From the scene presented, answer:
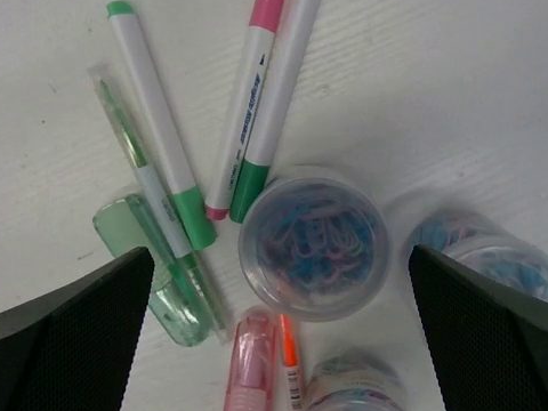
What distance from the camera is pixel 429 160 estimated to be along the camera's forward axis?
0.697 ft

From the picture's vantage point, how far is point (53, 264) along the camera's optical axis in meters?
0.243

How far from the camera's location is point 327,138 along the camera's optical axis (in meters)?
0.215

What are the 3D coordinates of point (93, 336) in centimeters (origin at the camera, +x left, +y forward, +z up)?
(4.2, 10.6, -3.1)

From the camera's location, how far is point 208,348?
245mm

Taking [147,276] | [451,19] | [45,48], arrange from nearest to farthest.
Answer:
[147,276]
[451,19]
[45,48]

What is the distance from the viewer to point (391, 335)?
0.764ft

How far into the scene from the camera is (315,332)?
0.236 meters

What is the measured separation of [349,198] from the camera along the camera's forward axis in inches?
6.74

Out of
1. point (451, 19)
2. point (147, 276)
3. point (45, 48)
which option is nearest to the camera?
point (147, 276)

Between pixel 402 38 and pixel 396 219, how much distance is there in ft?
0.281

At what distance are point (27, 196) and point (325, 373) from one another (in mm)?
180

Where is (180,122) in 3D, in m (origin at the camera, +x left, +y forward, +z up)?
(0.045, 0.219, 0.040)

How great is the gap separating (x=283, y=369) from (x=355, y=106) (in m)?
0.141

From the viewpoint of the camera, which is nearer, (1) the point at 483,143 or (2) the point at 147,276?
(2) the point at 147,276

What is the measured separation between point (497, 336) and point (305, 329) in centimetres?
15.1

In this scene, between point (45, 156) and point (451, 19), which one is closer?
point (451, 19)

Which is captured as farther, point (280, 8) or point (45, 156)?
point (45, 156)

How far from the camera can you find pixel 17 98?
8.86 inches

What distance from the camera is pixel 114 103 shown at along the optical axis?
0.219 metres

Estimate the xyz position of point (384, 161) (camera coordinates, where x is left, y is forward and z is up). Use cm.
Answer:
(-5.3, 21.5, 2.1)

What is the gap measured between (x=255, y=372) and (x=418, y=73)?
0.169 metres

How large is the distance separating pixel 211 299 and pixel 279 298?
0.195 ft
